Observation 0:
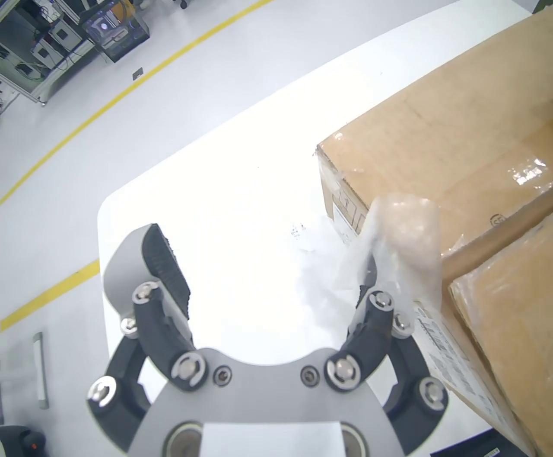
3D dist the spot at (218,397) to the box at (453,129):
7.8 inches.
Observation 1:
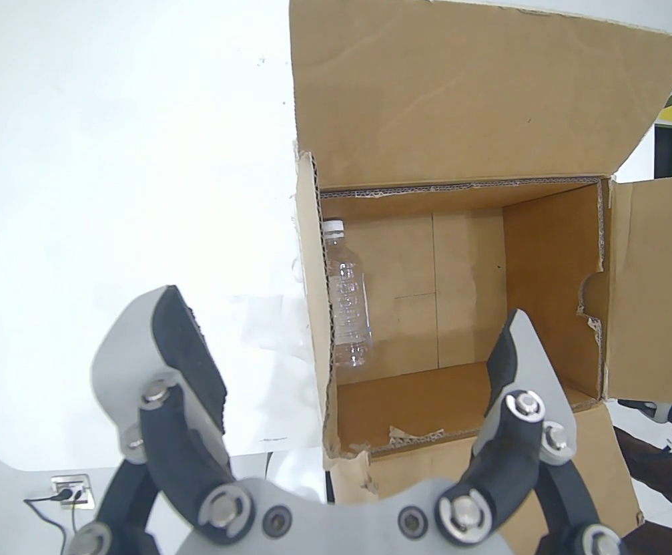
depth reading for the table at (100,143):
14.9 inches.
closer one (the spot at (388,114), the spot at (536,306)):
The spot at (388,114).
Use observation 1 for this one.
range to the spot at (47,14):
14.1 inches.
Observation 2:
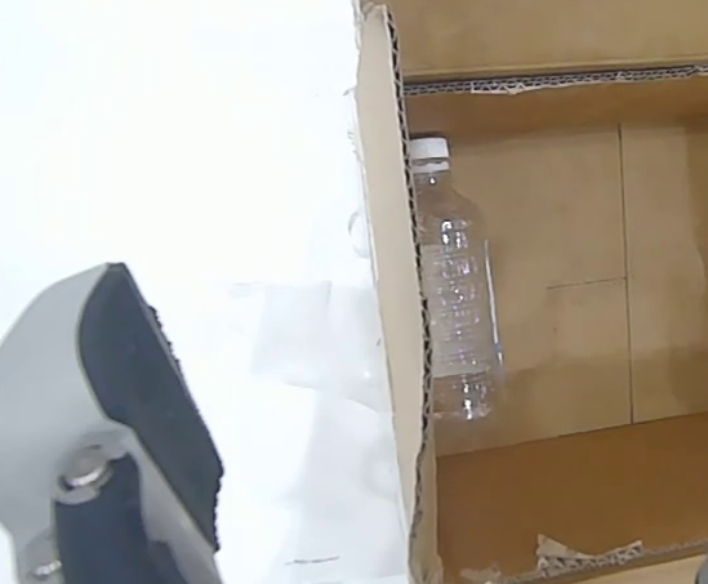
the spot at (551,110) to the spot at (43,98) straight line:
12.2 inches.
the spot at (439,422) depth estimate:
16.5 inches.
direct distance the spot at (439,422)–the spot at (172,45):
11.8 inches.
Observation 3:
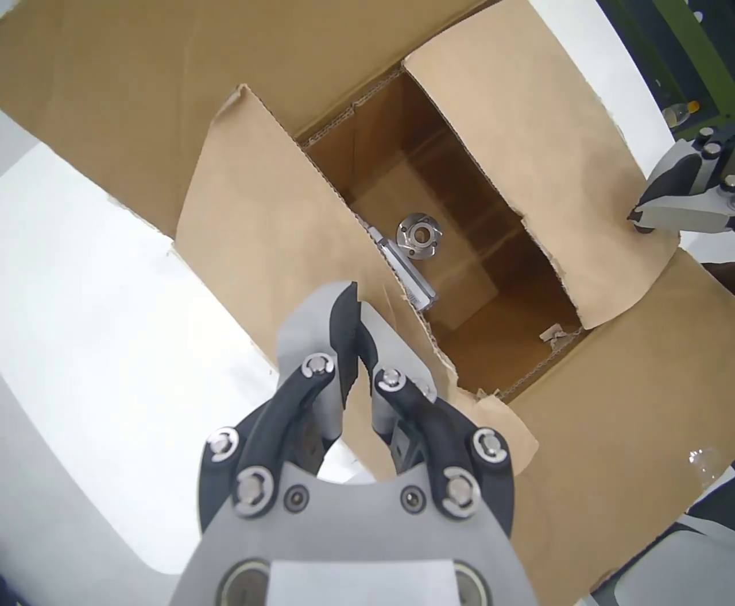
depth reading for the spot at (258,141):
5.8 inches.
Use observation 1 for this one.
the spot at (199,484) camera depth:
2.6 inches.
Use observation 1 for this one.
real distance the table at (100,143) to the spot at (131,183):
2.3 inches.
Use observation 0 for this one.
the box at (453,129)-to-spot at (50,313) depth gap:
45.7 inches.
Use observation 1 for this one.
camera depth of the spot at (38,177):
14.5 inches.
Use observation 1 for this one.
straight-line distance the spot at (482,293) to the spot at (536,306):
2.8 inches.
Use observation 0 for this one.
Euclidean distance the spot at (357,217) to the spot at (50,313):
79.2 inches.
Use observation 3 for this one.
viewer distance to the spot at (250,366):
13.7 inches.
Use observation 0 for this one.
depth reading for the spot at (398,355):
3.0 inches.
